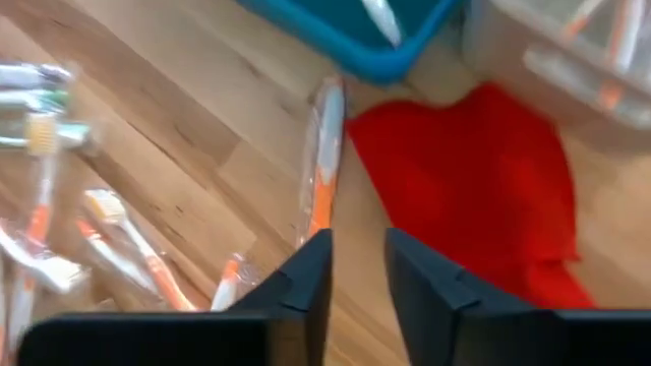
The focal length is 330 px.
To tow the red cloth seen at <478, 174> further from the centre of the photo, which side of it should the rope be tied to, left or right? Right
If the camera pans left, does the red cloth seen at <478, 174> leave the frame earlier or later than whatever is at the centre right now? Earlier
